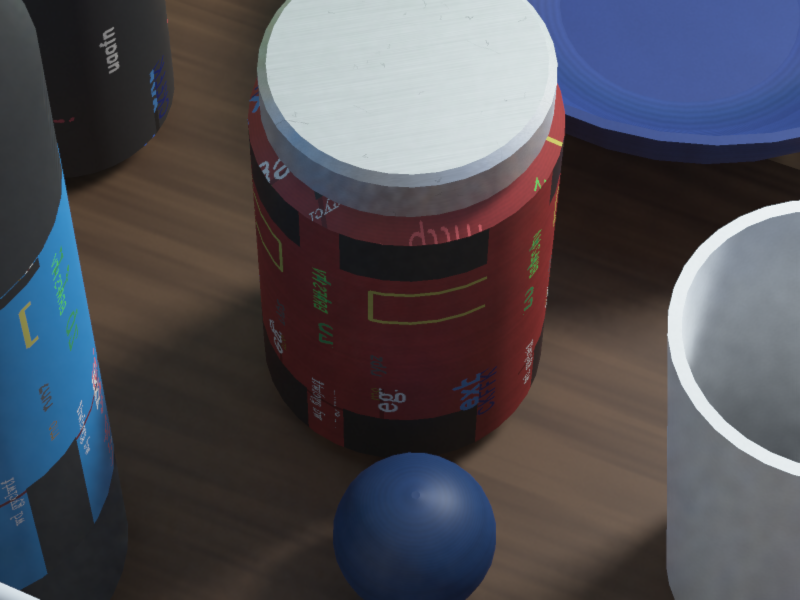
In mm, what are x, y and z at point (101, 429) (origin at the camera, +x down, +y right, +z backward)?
(30, -68, -541)

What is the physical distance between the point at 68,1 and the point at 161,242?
8.2 centimetres

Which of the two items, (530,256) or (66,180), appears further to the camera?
(66,180)

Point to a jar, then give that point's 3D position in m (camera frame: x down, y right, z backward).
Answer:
[405,214], at (-0.019, 0.001, -0.519)

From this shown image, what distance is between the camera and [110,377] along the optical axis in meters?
0.62

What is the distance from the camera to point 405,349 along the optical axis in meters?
0.56

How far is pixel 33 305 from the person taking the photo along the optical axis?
0.47 metres

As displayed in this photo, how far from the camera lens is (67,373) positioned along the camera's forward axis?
0.50m

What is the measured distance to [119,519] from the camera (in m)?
0.58

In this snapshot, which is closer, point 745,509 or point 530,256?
point 745,509

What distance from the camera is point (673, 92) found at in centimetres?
67.2

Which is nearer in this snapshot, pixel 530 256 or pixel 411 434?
pixel 530 256

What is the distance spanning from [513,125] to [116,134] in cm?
16.3

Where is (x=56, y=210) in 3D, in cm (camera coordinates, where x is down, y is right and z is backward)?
(-1.8, -6.8, -46.7)

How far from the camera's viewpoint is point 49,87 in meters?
0.62

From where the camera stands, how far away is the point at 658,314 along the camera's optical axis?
0.64 m

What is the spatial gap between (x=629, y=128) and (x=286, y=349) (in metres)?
0.10

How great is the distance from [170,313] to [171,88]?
0.07 metres
